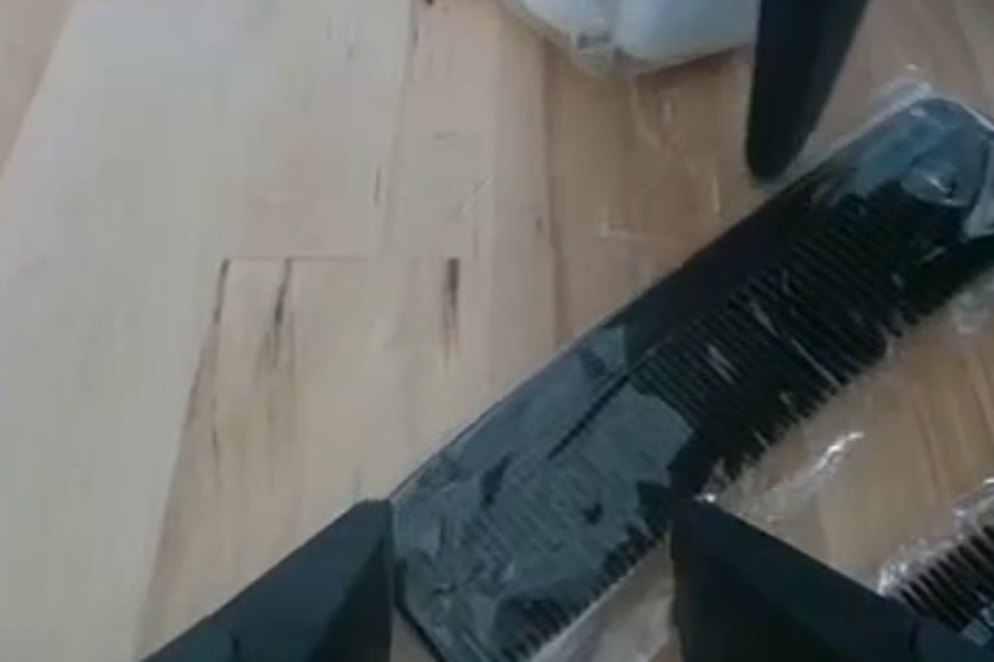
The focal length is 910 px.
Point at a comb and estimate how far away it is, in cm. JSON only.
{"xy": [739, 354], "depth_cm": 13.3}
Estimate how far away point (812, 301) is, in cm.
13.7
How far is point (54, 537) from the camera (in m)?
0.124
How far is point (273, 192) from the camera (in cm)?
15.7
